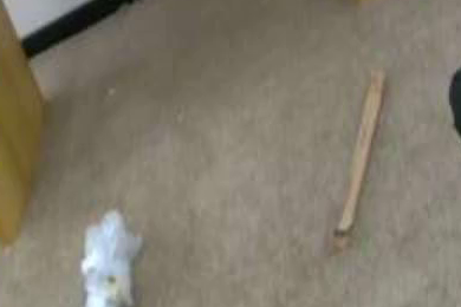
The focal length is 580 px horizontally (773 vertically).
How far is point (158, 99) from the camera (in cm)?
108.8
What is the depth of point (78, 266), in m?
0.841
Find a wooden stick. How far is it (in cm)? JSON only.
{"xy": [371, 109], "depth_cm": 77.8}
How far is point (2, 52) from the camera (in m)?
1.137
